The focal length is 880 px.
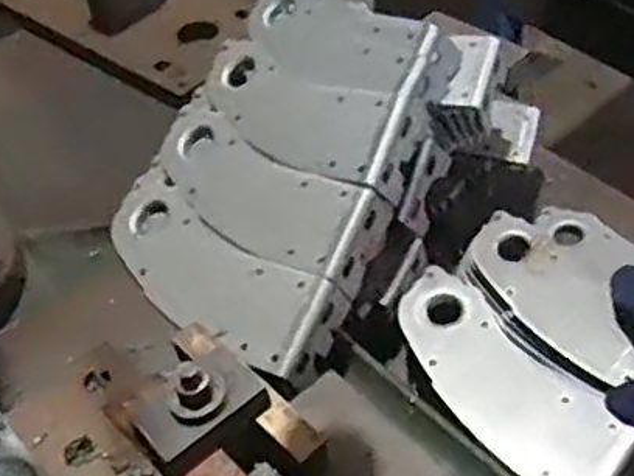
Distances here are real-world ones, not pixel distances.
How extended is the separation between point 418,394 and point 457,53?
22.1cm

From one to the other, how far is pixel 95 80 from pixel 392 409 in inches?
18.05

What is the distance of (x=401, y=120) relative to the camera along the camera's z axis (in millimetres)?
540

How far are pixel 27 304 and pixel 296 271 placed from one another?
0.173 metres

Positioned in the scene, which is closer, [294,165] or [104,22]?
[294,165]

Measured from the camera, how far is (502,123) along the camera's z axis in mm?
659

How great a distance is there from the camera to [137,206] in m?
0.596

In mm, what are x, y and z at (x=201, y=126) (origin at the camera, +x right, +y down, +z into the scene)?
(-78, -76, 610)

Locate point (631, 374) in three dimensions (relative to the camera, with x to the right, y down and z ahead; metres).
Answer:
(0.187, 0.081, 0.510)

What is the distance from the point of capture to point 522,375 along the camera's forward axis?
20.24 inches

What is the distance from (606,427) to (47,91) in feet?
1.846

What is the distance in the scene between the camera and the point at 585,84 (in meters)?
1.836

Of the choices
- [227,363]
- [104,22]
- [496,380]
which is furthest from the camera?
[104,22]

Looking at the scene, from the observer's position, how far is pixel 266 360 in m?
0.507

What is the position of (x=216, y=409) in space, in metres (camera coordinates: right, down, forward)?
(-0.049, 0.084, 0.446)

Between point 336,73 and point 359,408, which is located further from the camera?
point 336,73

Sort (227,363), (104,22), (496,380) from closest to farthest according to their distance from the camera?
1. (227,363)
2. (496,380)
3. (104,22)

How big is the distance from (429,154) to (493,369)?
15.6 centimetres

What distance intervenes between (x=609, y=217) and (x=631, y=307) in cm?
16.6

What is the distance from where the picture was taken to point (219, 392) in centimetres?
44.9

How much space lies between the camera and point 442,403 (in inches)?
20.24

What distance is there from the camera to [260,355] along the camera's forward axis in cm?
50.9

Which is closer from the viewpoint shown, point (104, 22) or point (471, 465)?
point (471, 465)
